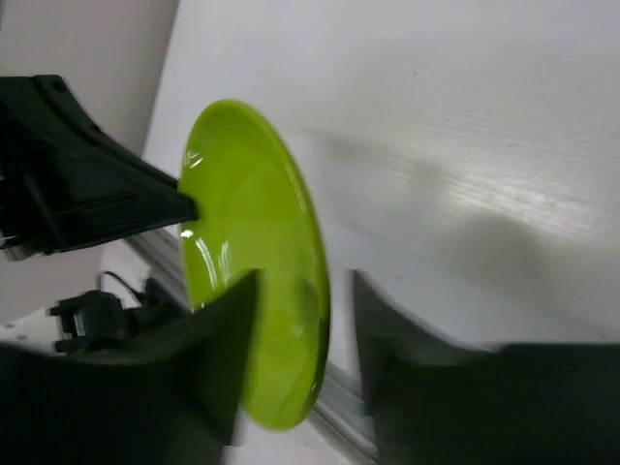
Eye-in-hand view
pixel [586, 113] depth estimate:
250 mm
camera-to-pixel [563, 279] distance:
251 mm
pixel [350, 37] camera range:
389 mm
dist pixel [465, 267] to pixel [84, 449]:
288 mm
